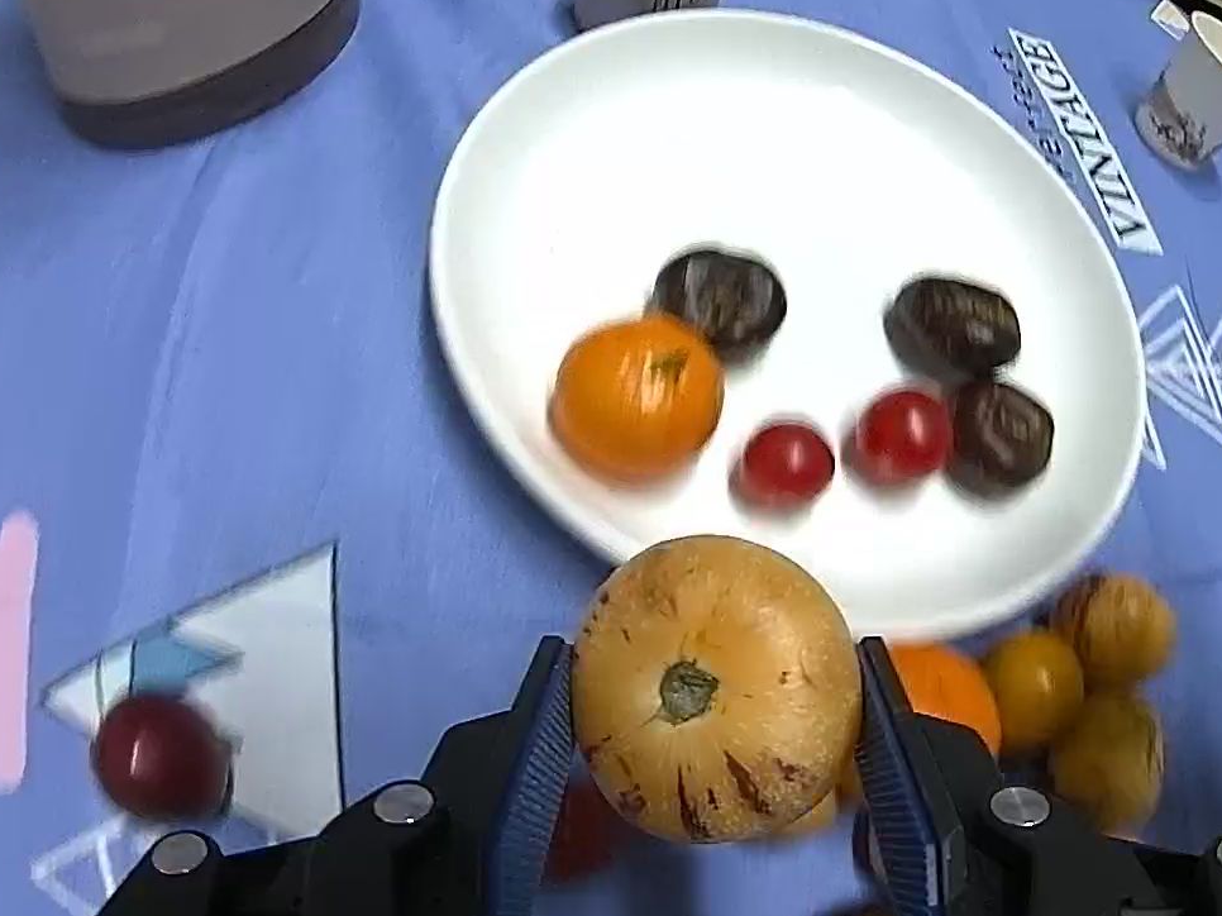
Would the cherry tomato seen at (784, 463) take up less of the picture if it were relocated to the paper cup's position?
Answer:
yes
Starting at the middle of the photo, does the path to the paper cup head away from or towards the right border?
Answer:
towards
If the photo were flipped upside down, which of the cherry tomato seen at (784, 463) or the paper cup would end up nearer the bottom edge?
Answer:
the paper cup
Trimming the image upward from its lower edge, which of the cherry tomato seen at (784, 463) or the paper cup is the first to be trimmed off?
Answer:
the cherry tomato
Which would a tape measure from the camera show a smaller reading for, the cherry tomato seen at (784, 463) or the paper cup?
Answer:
the cherry tomato
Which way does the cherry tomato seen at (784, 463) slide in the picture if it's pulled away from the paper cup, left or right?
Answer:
left
